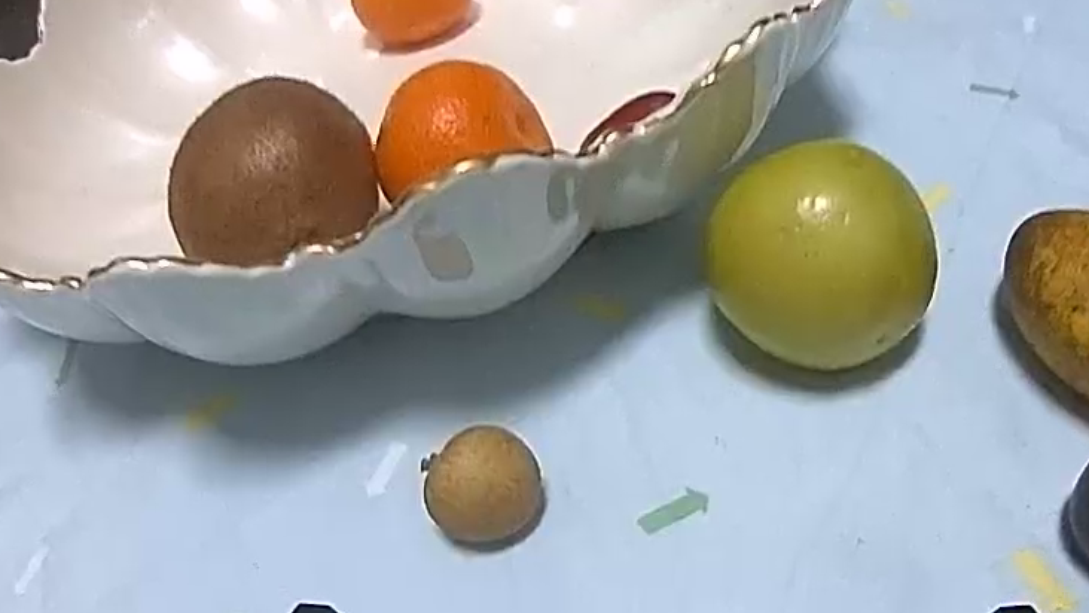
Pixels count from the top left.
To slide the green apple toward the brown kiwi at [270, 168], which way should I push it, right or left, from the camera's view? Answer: Left
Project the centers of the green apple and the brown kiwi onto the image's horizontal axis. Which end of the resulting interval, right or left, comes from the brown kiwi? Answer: Left
